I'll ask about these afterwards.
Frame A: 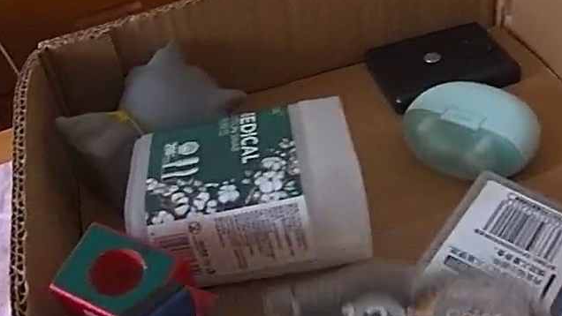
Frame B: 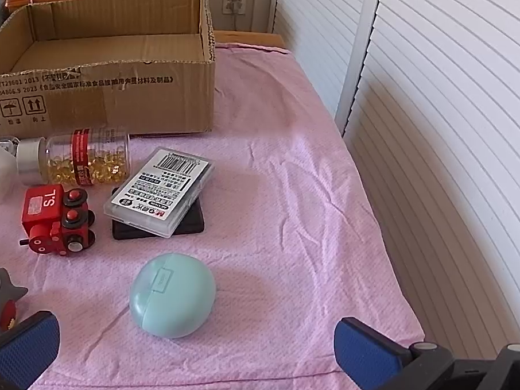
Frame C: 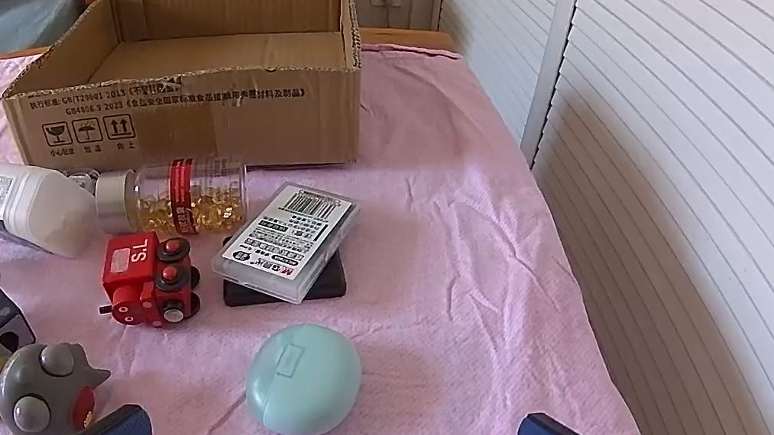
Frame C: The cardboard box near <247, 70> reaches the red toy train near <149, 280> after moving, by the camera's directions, 4 cm left, 13 cm down and 5 cm back.
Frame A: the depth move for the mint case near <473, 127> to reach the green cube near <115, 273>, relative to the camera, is closer
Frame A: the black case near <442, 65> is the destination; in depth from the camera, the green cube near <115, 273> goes farther
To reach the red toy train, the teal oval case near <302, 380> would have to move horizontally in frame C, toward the left.
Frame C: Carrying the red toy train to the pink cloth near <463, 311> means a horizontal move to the right in the frame.
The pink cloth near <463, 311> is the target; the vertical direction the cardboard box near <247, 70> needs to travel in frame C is down.
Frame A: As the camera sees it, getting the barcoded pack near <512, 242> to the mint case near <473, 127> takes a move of 1 cm left, 4 cm up and 4 cm forward.
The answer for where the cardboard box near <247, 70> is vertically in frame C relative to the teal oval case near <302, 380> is up.
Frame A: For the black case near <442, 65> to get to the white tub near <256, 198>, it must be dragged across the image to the left.
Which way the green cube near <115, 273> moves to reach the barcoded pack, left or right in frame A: right.
